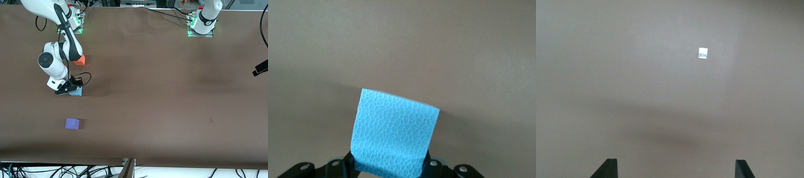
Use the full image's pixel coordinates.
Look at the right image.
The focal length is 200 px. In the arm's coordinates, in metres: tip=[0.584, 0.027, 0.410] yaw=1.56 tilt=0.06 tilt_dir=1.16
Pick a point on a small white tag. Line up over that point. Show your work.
Small white tag: pixel (703, 53)
Where the gripper would land: (678, 94)
Offset right in the picture ≈ 0.072 m
Offset up in the picture ≈ 0.114 m
Picture right, in the arm's axes = (cos(yaw), sin(yaw)) = (cos(1.56), sin(1.56)) = (0.011, 1.000)
Picture up, in the arm's axes = (-sin(yaw), cos(yaw)) = (-1.000, 0.011)
Move = offset right × picture right + offset up × picture up = 0.072 × (0.011, 1.000) + 0.114 × (-1.000, 0.011) = (-0.113, 0.073) m
New position = tip + move = (0.584, 0.027) + (-0.113, 0.073) = (0.471, 0.100) m
Length of the move = √((-0.113)² + 0.073²) = 0.135 m
Lined up already (within 0.02 m)? 0.135 ≥ 0.02, so no
